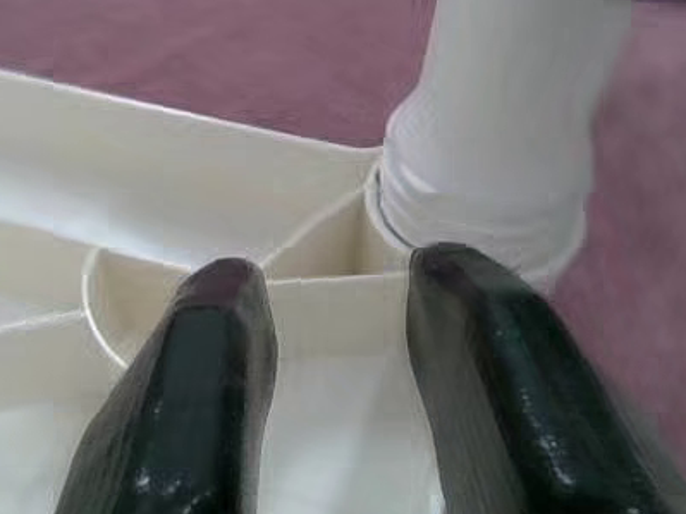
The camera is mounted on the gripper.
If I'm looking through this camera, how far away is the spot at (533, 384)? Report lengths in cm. 6.6 cm
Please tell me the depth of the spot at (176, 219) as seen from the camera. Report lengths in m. 0.210 m
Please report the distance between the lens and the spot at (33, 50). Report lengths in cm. 28.3 cm
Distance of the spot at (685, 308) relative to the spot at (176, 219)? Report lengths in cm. 16.8 cm
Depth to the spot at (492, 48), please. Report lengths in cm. 13.2 cm
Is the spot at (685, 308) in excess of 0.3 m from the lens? No
